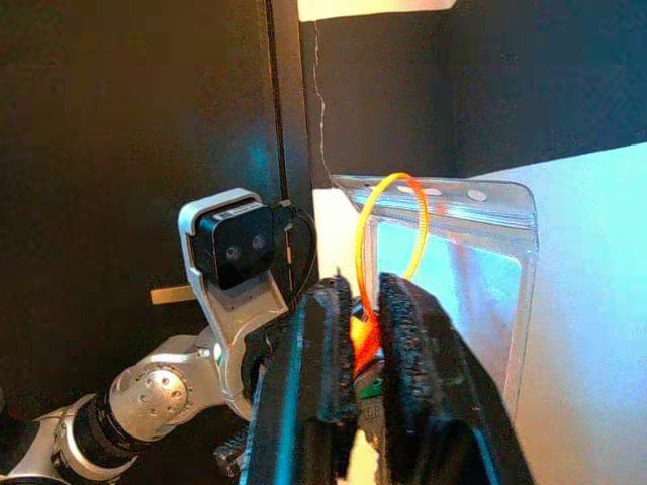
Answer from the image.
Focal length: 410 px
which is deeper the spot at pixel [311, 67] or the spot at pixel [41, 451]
The spot at pixel [311, 67].
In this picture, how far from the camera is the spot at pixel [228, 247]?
Roughly 204mm.
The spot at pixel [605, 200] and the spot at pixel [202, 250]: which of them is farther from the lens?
The spot at pixel [605, 200].
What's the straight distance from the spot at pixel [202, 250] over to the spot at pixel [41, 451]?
Roughly 228mm.
